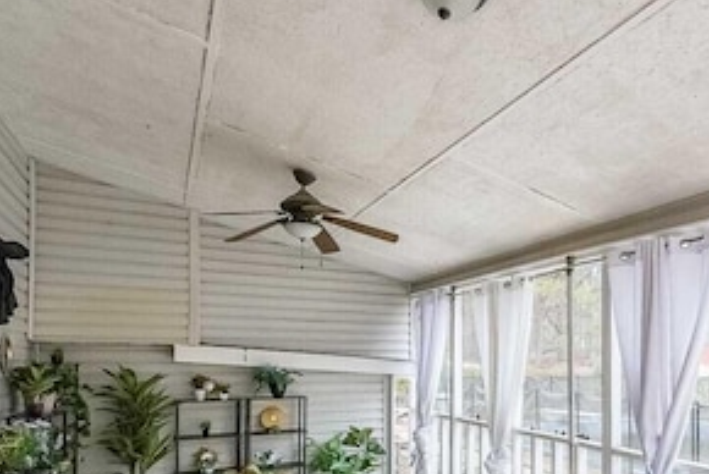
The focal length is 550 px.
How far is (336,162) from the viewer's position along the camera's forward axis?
3529mm

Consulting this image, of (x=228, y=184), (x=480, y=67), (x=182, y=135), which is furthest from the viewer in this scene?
(x=228, y=184)

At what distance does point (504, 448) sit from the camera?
13.8 ft

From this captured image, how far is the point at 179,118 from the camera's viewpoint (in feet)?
12.0

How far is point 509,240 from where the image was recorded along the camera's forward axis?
4072 mm

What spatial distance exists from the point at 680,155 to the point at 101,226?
486cm

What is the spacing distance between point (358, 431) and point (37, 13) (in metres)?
4.38

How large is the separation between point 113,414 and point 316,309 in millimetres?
2124

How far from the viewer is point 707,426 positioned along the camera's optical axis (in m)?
2.61

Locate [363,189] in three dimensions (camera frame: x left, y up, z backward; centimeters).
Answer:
(-11, 27, -384)

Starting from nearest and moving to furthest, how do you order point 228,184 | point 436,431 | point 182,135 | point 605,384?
point 605,384 < point 182,135 < point 228,184 < point 436,431

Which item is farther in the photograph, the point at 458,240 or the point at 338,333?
the point at 338,333

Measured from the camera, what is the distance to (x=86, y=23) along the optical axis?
286 cm

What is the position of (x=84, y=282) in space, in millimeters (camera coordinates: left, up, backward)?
(2277, -493, -5402)

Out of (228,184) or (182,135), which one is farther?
(228,184)

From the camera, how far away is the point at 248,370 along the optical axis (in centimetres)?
582

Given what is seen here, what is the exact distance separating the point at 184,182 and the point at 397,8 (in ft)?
10.9

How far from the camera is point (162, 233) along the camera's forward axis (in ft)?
18.8

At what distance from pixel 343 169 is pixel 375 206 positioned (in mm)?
600

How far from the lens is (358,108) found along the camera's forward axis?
2.79 meters

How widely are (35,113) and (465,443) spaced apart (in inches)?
167

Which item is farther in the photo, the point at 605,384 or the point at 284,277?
the point at 284,277

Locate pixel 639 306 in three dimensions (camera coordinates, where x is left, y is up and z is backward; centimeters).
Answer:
(-166, -40, -290)
